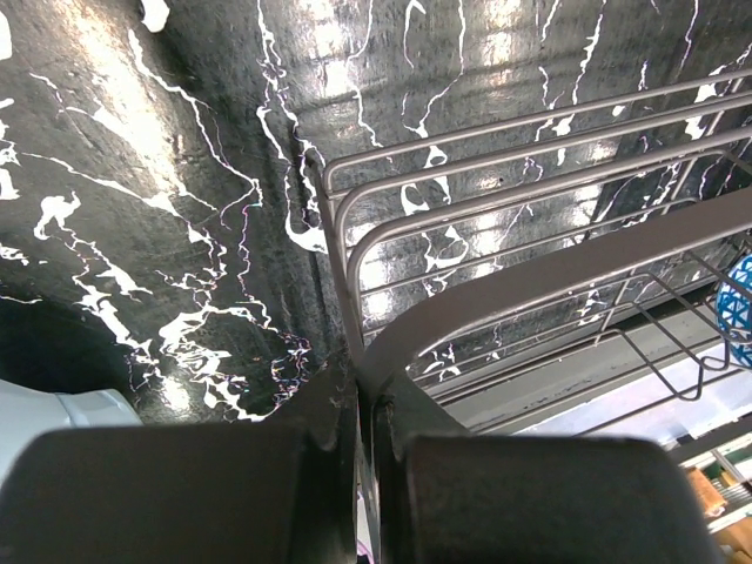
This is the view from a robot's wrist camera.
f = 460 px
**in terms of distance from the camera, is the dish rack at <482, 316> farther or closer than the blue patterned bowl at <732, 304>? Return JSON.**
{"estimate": "closer"}

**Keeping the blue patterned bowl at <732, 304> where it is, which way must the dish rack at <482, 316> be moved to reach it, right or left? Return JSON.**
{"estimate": "right"}

